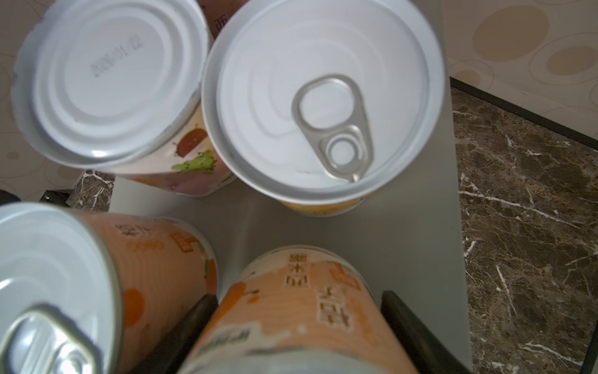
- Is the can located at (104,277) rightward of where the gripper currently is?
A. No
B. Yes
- A
